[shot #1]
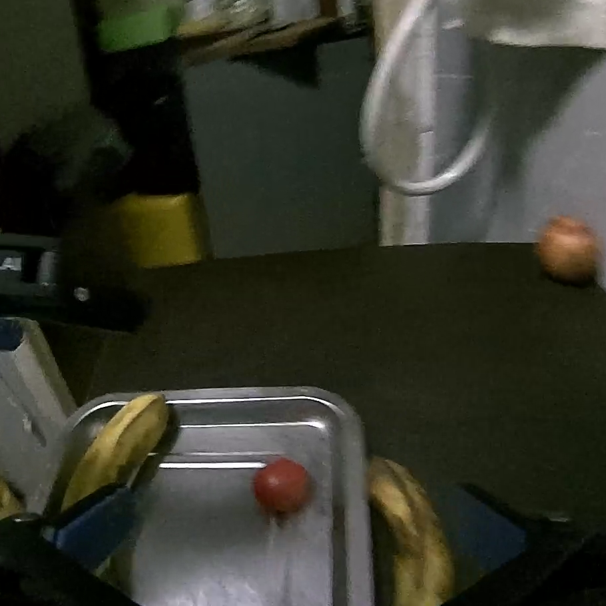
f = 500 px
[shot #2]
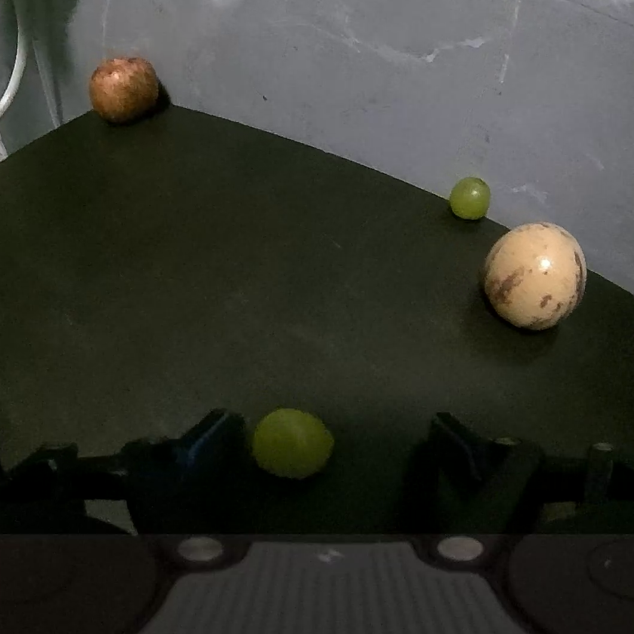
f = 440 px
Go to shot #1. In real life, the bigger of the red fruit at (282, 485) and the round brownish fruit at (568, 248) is the round brownish fruit.
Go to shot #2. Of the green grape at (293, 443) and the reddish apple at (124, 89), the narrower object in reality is the green grape.
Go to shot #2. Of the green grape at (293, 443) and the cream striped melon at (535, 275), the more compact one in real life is the green grape.
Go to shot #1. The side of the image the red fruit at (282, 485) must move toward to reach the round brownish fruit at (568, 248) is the right.
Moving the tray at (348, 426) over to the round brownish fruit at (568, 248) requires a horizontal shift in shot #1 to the right.
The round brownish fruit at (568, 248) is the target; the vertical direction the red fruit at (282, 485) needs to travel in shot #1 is up.
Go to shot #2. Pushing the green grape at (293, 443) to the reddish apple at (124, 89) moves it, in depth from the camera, farther
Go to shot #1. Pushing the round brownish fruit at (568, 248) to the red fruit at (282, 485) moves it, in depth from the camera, closer
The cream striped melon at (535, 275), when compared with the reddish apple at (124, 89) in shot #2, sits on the right.
